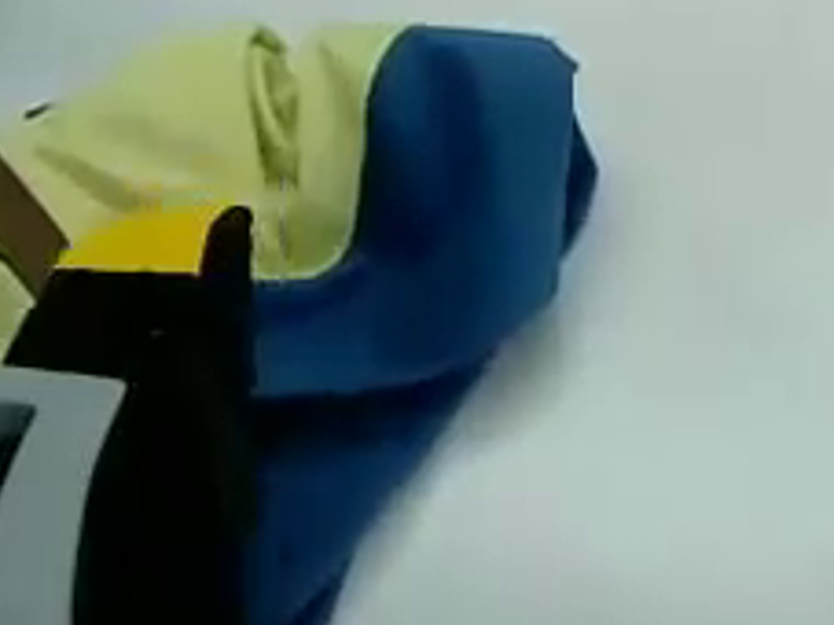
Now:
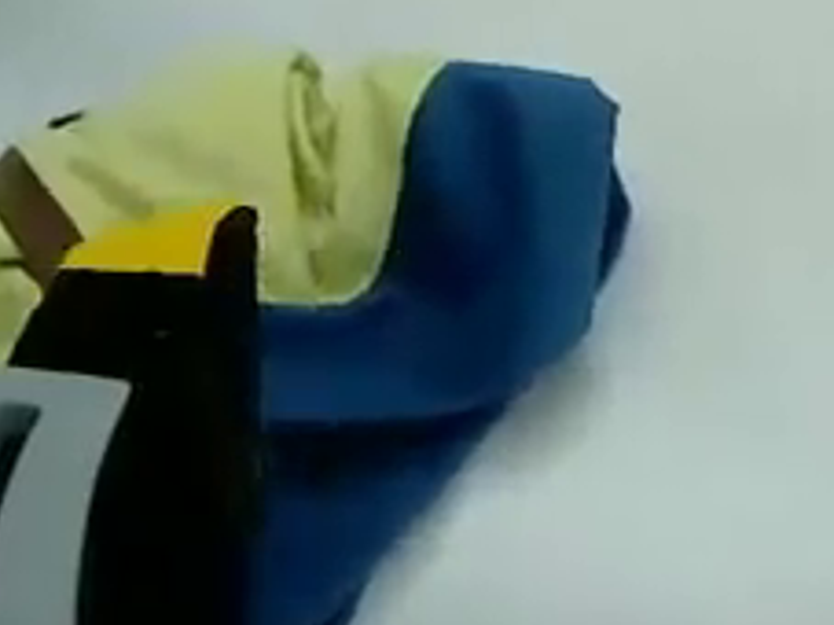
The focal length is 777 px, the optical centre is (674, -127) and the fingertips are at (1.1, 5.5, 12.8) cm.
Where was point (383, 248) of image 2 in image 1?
[352, 218]
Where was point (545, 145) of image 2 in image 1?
[504, 106]
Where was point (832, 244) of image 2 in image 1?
[798, 197]
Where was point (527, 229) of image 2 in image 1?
[489, 192]
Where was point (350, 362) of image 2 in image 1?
[323, 334]
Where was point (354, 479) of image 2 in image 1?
[325, 450]
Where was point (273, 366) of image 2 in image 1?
[260, 354]
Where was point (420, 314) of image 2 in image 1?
[387, 280]
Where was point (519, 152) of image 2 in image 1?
[479, 115]
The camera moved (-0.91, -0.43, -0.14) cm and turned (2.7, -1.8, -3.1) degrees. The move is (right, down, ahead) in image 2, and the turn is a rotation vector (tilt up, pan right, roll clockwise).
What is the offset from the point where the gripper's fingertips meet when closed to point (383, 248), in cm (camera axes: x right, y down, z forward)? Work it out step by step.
Same point in image 1: (352, 218)
Lens distortion: too large to triangulate
Estimated depth ~ 19.9 cm
Right of the camera ~ -8.6 cm
Down from the camera ~ 11.1 cm
Offset = (right, down, depth) - fingertips = (-8.6, 11.1, 19.9) - (1.1, 5.5, 12.8) = (-9.7, 5.6, 7.1) cm
Between the fingers? no
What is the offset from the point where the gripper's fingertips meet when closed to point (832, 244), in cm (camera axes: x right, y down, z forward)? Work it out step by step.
Same point in image 1: (798, 197)
Lens distortion: too large to triangulate
Estimated depth ~ 21.7 cm
Right of the camera ~ 4.8 cm
Down from the camera ~ 11.4 cm
Offset = (right, down, depth) - fingertips = (4.8, 11.4, 21.7) - (1.1, 5.5, 12.8) = (3.7, 5.9, 8.9) cm
Between the fingers? no
